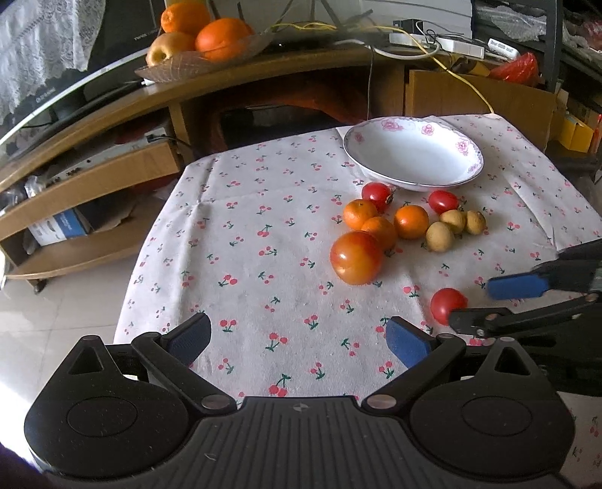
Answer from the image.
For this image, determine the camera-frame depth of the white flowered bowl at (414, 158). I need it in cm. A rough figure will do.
34 cm.
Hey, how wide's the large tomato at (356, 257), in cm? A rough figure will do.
4 cm.
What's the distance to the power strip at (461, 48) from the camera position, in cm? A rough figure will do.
45 cm.
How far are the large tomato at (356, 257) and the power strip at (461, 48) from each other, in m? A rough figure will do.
0.65 m.
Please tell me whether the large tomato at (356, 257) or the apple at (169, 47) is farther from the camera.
The apple.
